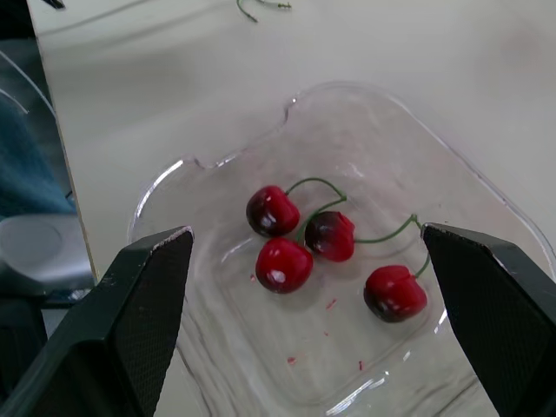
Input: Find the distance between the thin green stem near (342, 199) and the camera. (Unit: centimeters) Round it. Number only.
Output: 23
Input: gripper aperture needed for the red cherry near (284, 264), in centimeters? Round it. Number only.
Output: 3
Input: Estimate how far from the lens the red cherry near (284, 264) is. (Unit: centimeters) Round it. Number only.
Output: 19
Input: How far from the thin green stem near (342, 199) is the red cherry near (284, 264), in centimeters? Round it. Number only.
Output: 6
